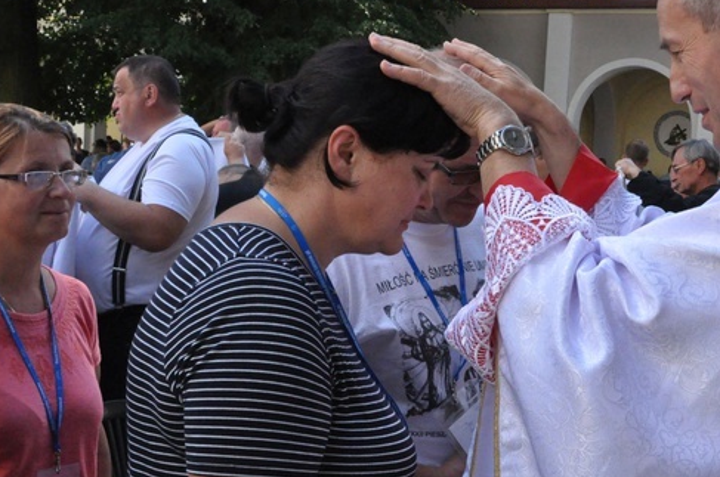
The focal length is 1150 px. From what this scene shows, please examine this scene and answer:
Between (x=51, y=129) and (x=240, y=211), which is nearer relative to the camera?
(x=240, y=211)

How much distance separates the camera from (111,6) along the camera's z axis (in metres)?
20.2

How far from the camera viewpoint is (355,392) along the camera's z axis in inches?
65.5

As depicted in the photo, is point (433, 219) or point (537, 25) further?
point (537, 25)

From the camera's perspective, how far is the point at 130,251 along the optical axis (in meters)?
4.68

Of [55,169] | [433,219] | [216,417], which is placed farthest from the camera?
[55,169]

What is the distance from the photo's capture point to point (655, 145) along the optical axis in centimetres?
2399

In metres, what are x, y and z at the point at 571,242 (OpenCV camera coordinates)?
(0.33, 0.01, 1.77)

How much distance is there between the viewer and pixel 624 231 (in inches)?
99.9

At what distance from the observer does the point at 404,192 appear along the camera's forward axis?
180 centimetres

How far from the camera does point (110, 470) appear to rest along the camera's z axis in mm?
3099

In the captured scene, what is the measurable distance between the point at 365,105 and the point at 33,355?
1.47 metres

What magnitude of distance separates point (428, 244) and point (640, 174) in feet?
15.4

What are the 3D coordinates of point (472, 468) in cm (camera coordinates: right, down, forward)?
(18, 38, 187)

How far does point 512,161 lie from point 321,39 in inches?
710

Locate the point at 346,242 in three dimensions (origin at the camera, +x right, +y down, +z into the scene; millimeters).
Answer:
(-21, 7, 1807)

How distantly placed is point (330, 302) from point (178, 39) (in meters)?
17.9

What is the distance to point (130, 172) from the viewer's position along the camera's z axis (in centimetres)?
489

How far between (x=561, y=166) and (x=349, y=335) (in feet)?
3.08

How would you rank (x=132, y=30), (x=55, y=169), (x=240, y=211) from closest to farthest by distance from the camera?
(x=240, y=211) → (x=55, y=169) → (x=132, y=30)

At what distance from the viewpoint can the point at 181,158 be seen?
477 centimetres

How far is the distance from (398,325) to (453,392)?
0.18m
